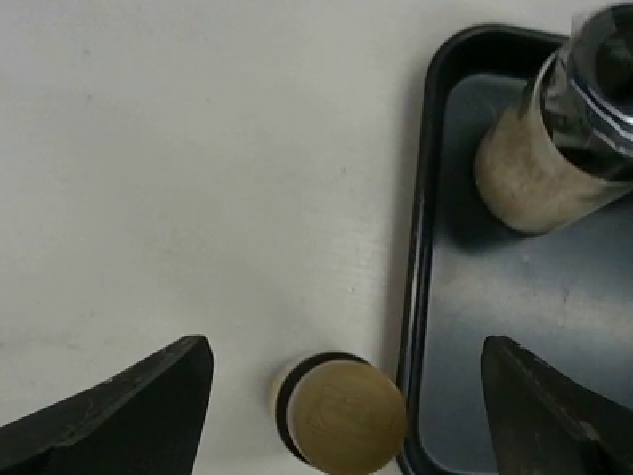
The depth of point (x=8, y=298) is 30 cm.
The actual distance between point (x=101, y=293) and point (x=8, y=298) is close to 4 cm.
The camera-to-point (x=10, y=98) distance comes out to 32 cm.
